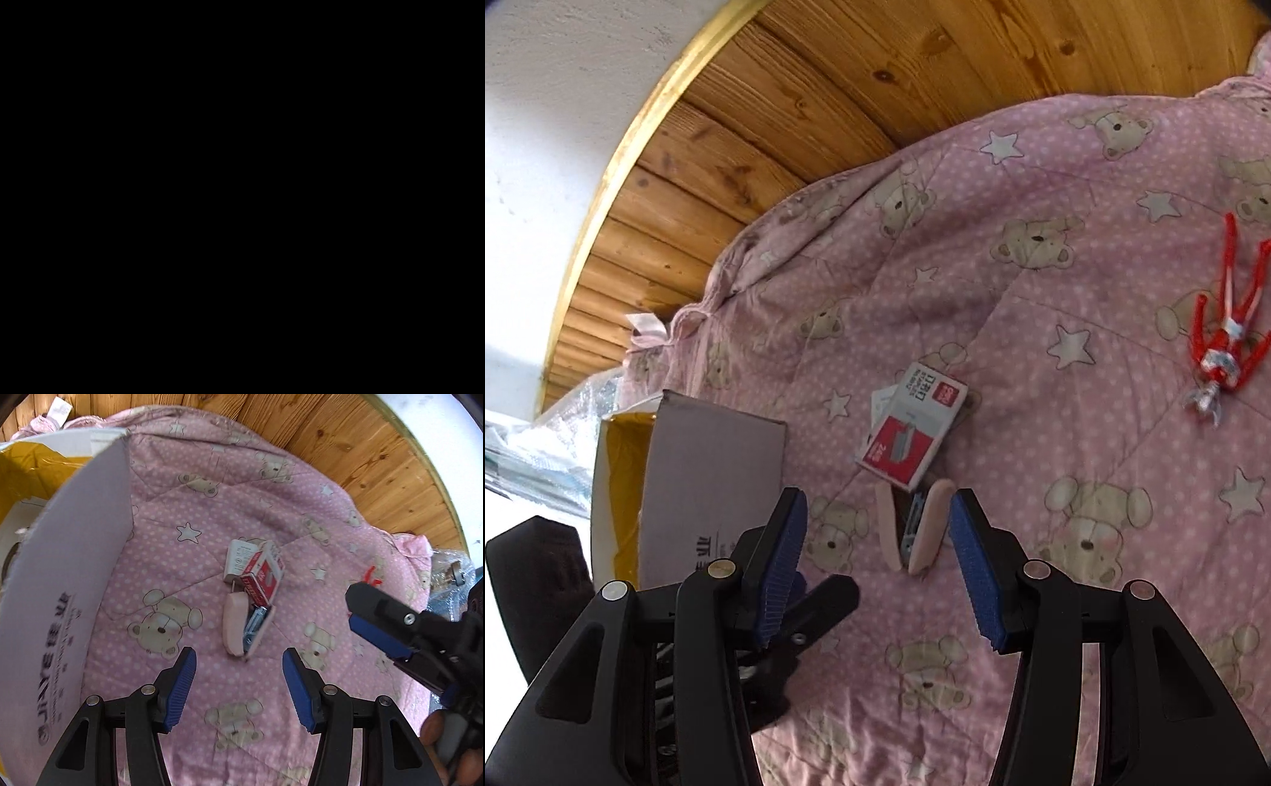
Camera distance of the red staple box at column 263, row 577? Tell me briefly.
It's 17.8 centimeters away.

How far does pixel column 87, row 664 lie from the point of view of this shot? Tell me briefly.
13.1 centimeters or so.

Tell me which of the quilt at column 303, row 517 and pixel column 368, row 598 sits nearer to the lens. Tell me briefly.
Pixel column 368, row 598, I think.

Depth of the pink stapler at column 244, row 627 from the viewer? Tell me briefly.
17.6 centimeters, roughly.

Who is nearer to the camera, pixel column 250, row 587 or pixel column 246, row 523? Tell me briefly.
The nearer one is pixel column 250, row 587.

camera to pixel column 120, row 451 longer than camera to pixel column 108, row 596? Write 1 for yes and 0 for no.
0

camera to pixel column 330, row 547 distance pls
Tell me briefly.
Estimated at 27.9 centimeters.

Straight-line distance, the red staple box at column 263, row 577 to the pink stapler at column 244, row 627? Tell me briefly.
~4.8 centimeters

